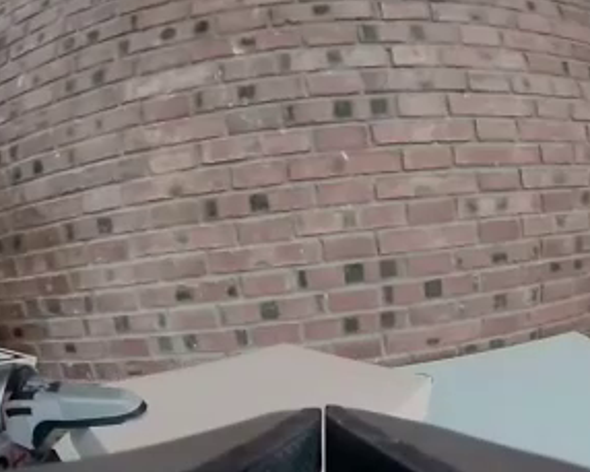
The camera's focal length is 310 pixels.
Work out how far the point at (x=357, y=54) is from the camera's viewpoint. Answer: about 629 mm
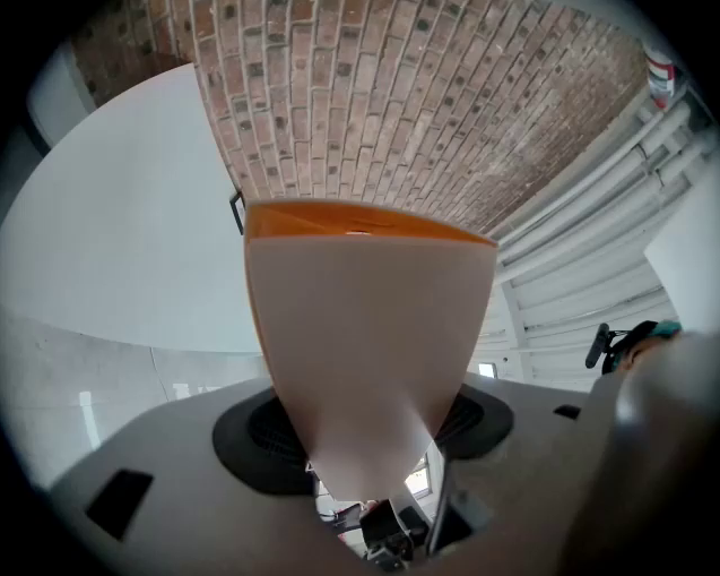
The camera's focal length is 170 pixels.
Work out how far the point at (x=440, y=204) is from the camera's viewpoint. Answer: about 893 mm
